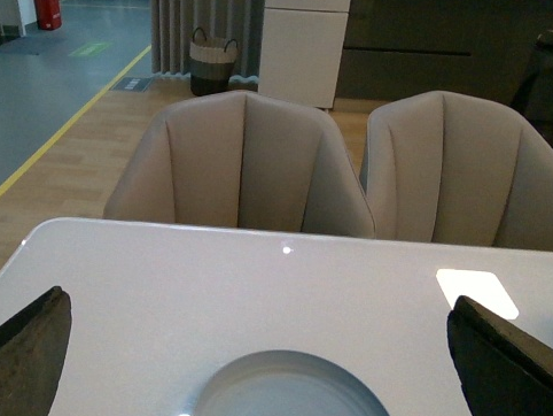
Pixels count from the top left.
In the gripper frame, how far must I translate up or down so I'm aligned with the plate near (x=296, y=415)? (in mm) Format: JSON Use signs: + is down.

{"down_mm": 341}

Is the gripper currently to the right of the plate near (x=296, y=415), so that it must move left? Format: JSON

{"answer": false}

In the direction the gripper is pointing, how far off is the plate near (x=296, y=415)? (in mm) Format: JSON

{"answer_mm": 218}

